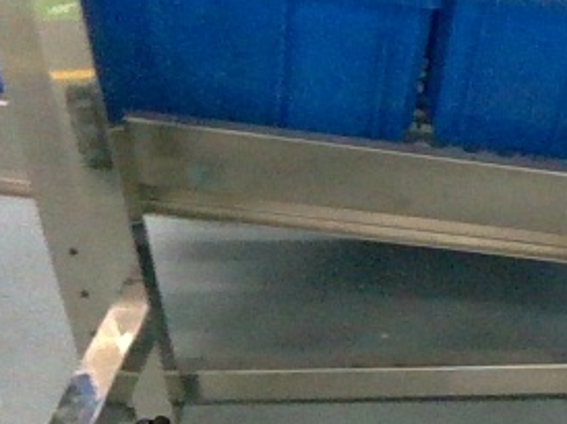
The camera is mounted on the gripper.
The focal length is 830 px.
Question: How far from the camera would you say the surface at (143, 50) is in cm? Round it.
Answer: 86

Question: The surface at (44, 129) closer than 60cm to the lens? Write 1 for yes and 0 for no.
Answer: 0

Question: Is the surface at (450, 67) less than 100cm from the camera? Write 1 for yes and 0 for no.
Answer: 1

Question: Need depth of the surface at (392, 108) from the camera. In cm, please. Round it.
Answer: 86

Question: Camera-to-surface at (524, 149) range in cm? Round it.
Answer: 87

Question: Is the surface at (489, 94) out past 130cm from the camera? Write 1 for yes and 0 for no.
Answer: 0

